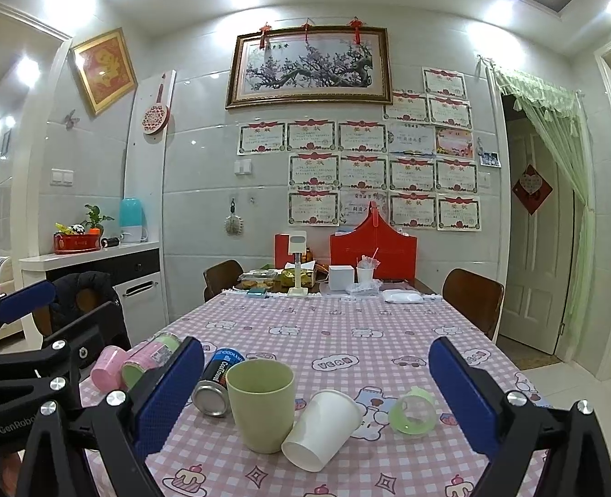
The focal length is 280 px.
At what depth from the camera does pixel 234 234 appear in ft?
5.231

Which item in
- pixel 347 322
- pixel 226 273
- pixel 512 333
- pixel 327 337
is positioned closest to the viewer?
pixel 327 337

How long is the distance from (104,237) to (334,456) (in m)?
1.726

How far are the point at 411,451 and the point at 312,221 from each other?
1329 mm

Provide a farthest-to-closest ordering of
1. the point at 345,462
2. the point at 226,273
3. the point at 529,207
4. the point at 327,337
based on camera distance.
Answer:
the point at 529,207, the point at 226,273, the point at 327,337, the point at 345,462

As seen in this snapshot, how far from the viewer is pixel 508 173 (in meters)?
1.344

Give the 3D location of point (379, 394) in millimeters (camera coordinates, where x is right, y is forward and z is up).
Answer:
(119, 405, -237)

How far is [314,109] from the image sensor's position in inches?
57.96

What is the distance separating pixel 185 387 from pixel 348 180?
148.2cm

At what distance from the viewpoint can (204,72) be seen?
5.039 ft

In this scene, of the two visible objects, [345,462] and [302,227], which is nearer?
[345,462]

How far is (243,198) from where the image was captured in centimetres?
157.0

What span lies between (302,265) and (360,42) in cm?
140.0

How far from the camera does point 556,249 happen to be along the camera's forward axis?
5.176 feet

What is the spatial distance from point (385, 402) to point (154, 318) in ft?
5.247

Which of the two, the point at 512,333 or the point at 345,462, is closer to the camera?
the point at 345,462

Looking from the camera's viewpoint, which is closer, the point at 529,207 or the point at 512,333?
the point at 529,207

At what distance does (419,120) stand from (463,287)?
967 mm

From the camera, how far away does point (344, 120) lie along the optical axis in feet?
4.777

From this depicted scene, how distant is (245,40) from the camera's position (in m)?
1.464

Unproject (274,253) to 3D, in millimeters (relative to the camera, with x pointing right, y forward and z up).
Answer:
(-172, 1572, -30)

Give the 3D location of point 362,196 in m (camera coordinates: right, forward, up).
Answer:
(0.306, 1.483, 0.279)

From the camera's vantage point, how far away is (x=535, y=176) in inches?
67.84
